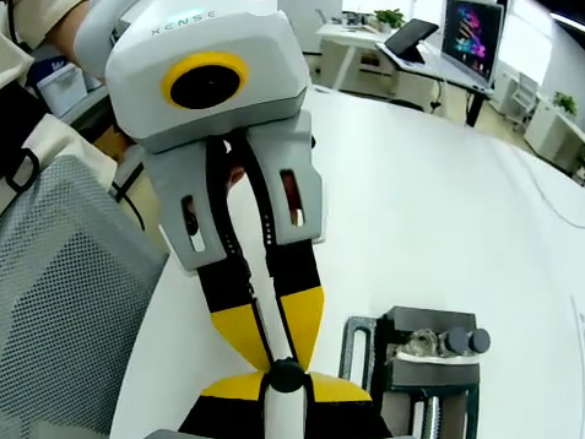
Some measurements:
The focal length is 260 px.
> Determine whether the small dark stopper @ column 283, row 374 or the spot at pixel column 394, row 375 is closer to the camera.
It looks like the small dark stopper @ column 283, row 374 is nearer.
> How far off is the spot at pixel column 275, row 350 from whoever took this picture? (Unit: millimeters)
It's roughly 192mm from the lens.
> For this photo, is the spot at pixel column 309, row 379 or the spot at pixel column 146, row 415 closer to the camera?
That's the spot at pixel column 309, row 379.
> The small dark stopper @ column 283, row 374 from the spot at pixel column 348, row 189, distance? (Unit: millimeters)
255mm or so.
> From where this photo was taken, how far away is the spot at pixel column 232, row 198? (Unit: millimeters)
Approximately 310mm.
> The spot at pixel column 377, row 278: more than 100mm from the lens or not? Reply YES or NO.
YES
